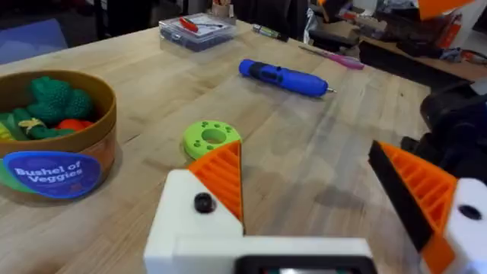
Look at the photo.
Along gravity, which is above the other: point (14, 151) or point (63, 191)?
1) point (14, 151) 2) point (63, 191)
1

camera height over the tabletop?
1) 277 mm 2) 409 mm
1

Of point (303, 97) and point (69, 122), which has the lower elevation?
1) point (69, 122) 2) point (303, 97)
2

